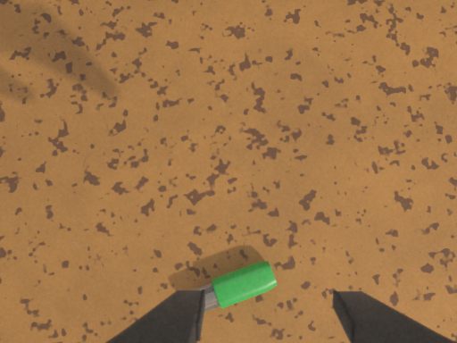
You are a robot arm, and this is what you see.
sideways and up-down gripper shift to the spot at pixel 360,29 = 6.7 centimeters right; 10.5 centimeters up
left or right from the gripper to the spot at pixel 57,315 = left
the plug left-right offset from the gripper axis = 0.8 centimeters left
